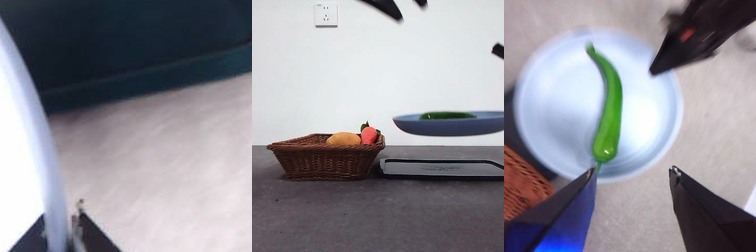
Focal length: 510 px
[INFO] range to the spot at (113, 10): 0.222 metres.
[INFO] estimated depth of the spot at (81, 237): 0.112 metres.
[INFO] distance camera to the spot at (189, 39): 0.209 metres.
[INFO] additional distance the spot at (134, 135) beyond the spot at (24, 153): 0.095 metres.
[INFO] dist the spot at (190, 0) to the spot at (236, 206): 0.084 metres.
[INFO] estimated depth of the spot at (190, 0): 0.207 metres.
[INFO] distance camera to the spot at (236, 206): 0.212 metres.
